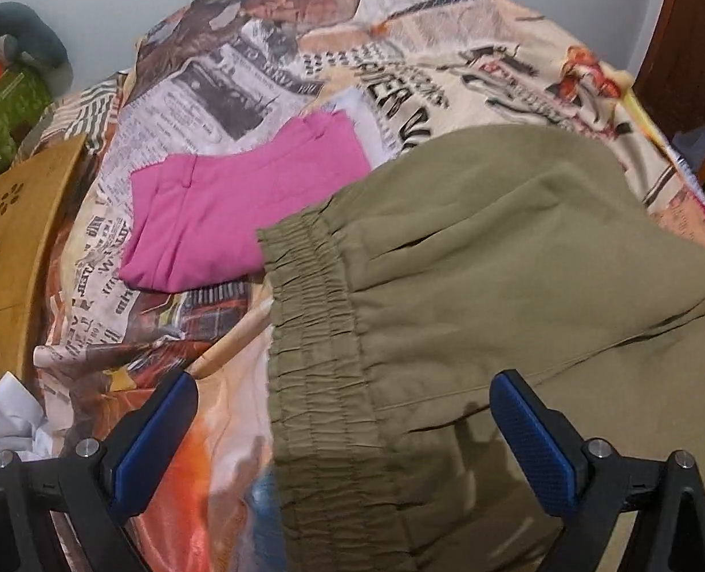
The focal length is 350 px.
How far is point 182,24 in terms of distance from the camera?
1.408ft

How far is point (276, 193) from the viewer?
1.012ft

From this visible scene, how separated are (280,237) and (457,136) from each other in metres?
0.16

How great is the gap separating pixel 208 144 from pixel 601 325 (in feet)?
1.41

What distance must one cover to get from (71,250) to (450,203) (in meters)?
0.38

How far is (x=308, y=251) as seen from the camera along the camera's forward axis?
0.23 m

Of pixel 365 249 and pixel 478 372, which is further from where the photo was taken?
pixel 365 249

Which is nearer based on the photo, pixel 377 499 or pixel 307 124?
pixel 377 499

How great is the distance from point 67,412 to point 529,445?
13.03 inches

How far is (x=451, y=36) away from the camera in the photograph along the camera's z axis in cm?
42.4

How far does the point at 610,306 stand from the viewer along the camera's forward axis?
0.15 metres

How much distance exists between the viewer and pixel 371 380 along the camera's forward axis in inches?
6.31

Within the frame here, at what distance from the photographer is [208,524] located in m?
0.16

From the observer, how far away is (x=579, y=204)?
207mm

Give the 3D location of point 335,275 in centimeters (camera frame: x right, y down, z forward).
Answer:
(-1.0, -0.6, 21.4)

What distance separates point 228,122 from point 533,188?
1.222ft

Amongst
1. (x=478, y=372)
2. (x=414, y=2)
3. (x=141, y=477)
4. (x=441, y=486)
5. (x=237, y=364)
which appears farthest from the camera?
(x=414, y=2)

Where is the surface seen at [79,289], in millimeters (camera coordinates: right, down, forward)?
(-254, 6, 256)

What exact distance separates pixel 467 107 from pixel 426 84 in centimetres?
5.8

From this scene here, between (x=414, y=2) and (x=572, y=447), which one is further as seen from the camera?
(x=414, y=2)

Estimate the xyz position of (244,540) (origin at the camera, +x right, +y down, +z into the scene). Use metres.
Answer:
(-0.058, 0.143, 0.151)

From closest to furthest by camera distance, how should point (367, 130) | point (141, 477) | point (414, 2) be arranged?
1. point (141, 477)
2. point (367, 130)
3. point (414, 2)

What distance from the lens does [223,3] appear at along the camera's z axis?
0.44 meters
